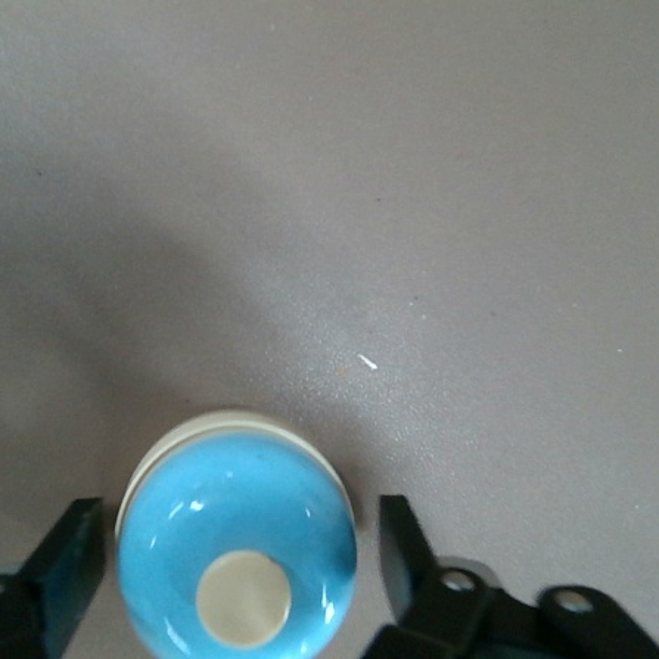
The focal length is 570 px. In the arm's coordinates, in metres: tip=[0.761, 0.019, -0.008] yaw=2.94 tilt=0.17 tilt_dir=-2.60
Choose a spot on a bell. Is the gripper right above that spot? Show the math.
Bell: at (236, 538)
Spot straight below the gripper: (240, 514)
Gap right in the image ≈ -0.003 m
Gap up in the image ≈ 0.009 m, after correcting for the viewing angle (in raw pixels, the point is below the landing spot)
Image right, in the arm's axes = (cos(yaw), sin(yaw)) = (cos(2.94), sin(2.94)) = (-0.980, 0.200)
Image up, in the arm's axes = (-sin(yaw), cos(yaw)) = (-0.200, -0.980)
Move = gap right · image right + gap up · image up = -0.003 · (-0.980, 0.200) + 0.009 · (-0.200, -0.980) = (0.001, -0.009) m
Target = tip + move = (0.761, 0.019) + (0.001, -0.009) = (0.762, 0.010) m
Distance to move = √(0.001² + (-0.009)²) = 0.009 m
Lined up (within 0.02 m)? 0.009 < 0.02, so yes
